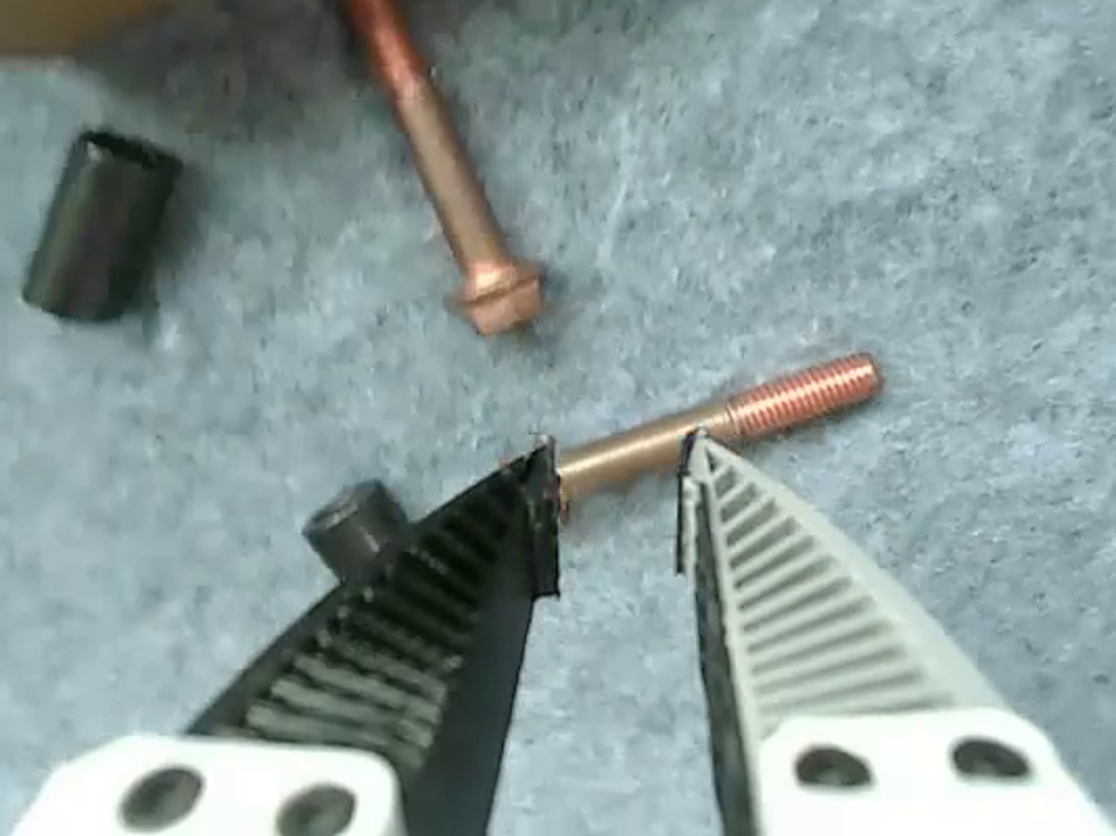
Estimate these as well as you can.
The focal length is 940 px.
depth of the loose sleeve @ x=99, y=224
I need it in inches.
Approx. 6.6 in
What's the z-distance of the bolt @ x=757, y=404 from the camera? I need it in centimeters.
Approx. 18.1 cm
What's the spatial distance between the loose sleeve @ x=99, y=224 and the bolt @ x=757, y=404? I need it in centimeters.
Approx. 12.4 cm
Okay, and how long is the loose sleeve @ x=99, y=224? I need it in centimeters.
Approx. 3.5 cm
